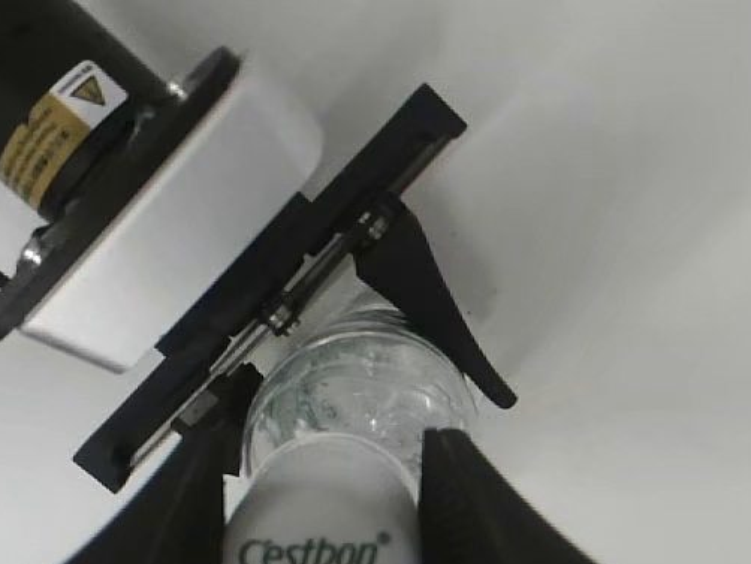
(1) With depth held fixed, what translation aligns the gripper with the white cap near [320, 546]?
Solution: Left 0.1 cm, down 0.4 cm.
